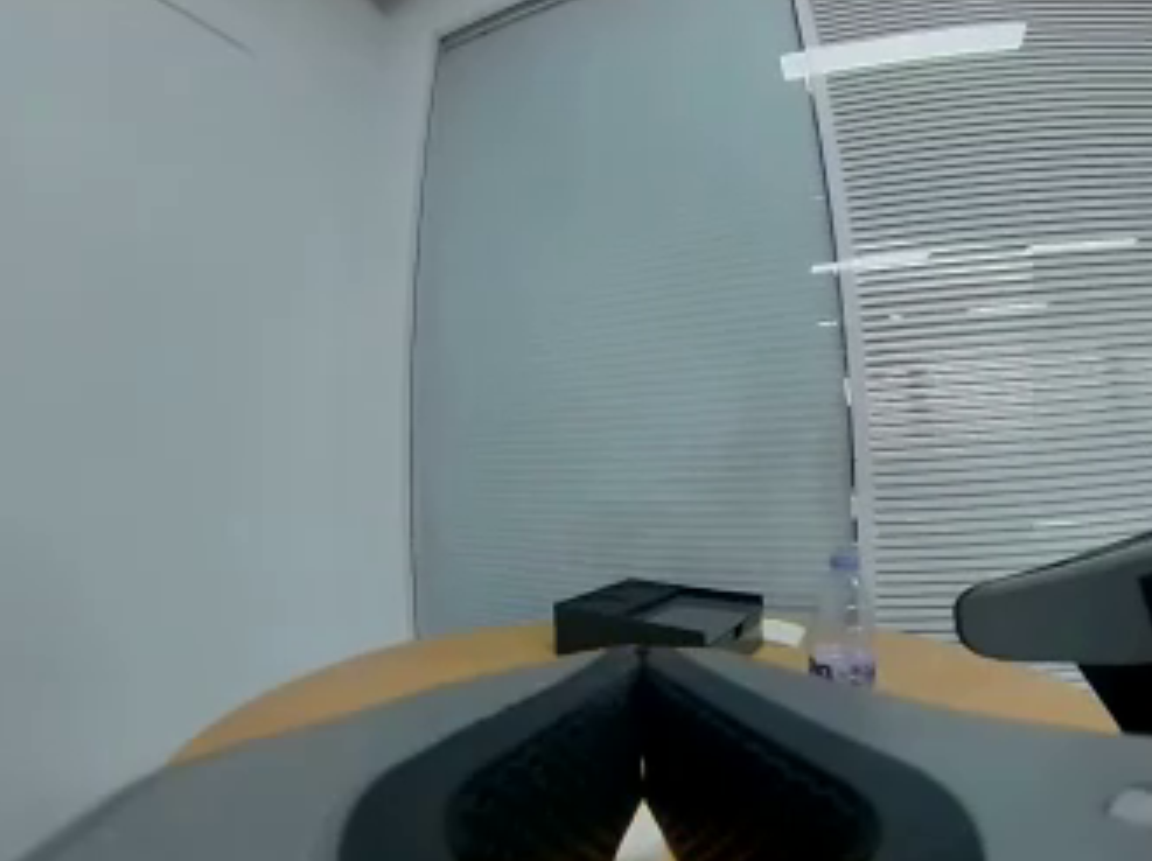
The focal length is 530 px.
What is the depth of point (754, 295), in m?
1.057
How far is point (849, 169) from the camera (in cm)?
100.1
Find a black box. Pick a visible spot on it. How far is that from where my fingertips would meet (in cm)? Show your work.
Where the fingertips would meet: at (671, 636), depth ≈ 11.0 cm
Black box: at (607, 610), depth ≈ 74.7 cm
Forward = object depth − fingertip depth = 74.7 − 11.0 = 63.7 cm
Right of the fingertips ≈ -5.0 cm
Down from the fingertips ≈ 26.8 cm
Distance = √(forward² + right² + down²) = √(63.7² + (-5.0)² + 26.8²) = 69.3 cm
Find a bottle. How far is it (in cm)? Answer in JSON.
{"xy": [838, 649], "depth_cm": 49.1}
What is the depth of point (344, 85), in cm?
142.8
